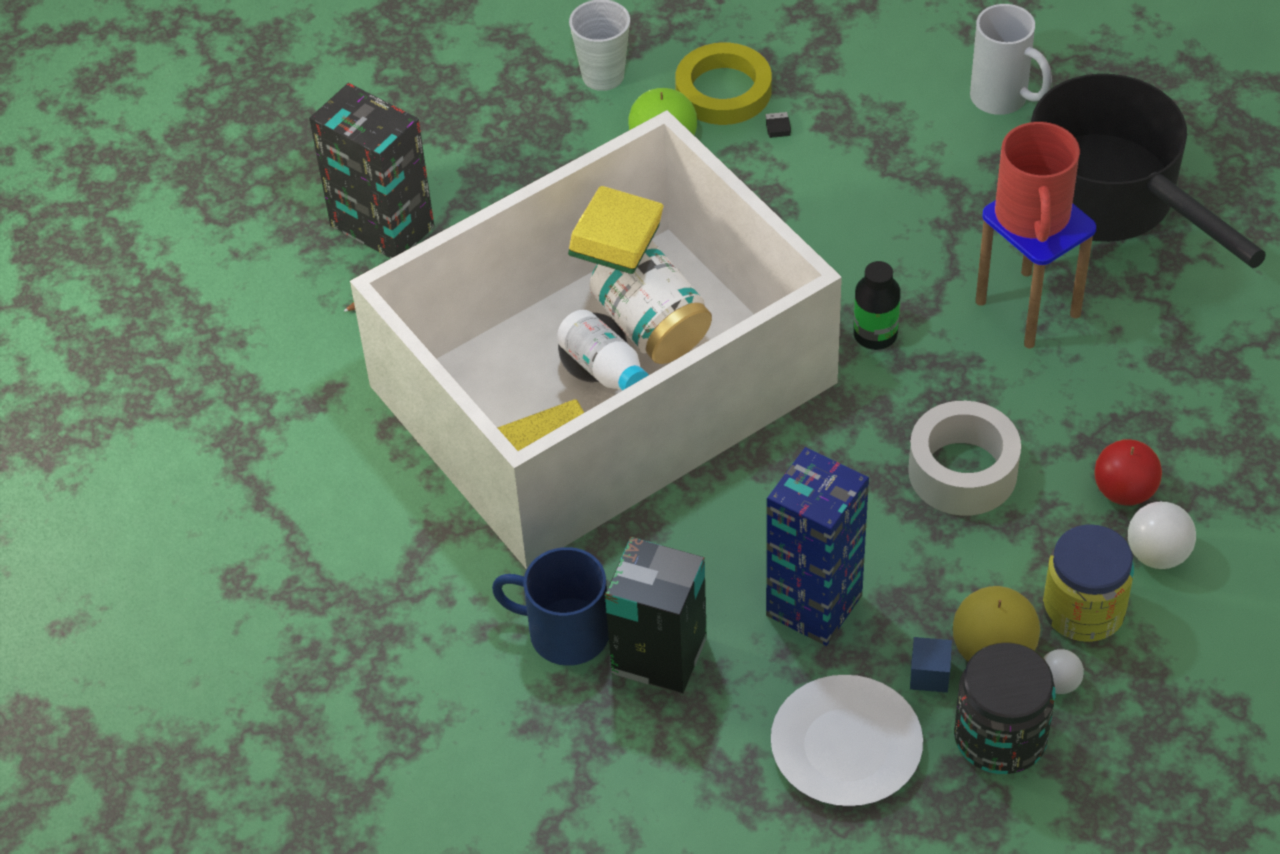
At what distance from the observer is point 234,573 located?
8.478 feet

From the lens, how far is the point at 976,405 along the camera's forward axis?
2622 mm

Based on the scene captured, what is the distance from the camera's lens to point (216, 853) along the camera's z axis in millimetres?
2387

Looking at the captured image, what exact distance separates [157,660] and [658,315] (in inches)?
24.23

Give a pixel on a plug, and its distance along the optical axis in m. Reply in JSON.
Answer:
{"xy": [778, 125], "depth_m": 2.935}

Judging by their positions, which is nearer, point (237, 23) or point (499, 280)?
point (499, 280)

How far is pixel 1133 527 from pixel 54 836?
3.565 ft

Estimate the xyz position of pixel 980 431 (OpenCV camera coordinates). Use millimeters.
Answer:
(352, 5, 2629)

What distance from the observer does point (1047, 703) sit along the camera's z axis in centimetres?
234.3

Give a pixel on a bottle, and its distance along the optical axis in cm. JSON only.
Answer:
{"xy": [600, 350], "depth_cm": 258.0}

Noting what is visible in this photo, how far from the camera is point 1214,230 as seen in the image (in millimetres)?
2675

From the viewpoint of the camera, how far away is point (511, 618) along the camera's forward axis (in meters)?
2.54

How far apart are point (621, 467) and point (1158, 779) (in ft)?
1.99

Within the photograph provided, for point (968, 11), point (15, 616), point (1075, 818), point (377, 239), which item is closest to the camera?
point (1075, 818)

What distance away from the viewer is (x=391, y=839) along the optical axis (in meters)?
2.39

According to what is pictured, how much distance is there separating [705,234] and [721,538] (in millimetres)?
371

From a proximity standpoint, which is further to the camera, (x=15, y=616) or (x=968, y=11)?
(x=968, y=11)

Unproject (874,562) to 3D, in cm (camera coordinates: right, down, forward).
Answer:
(23.6, 13.6, 256.4)

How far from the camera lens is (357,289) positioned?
258.8 centimetres
